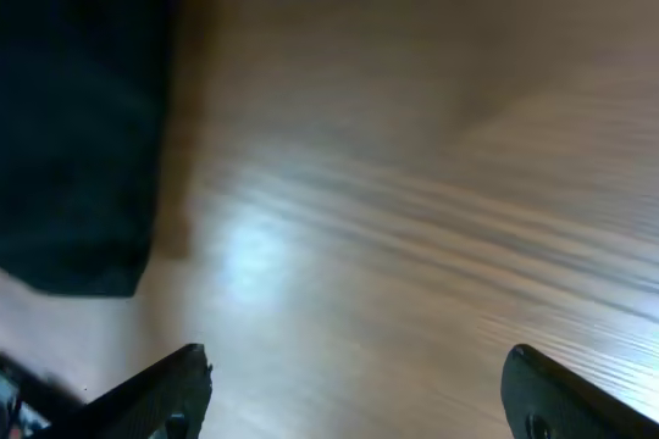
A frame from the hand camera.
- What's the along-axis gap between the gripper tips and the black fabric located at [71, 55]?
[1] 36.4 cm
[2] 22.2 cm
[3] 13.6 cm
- 3
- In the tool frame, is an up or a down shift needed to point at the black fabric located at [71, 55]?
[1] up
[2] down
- 1
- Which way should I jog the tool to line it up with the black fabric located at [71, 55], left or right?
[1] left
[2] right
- 1
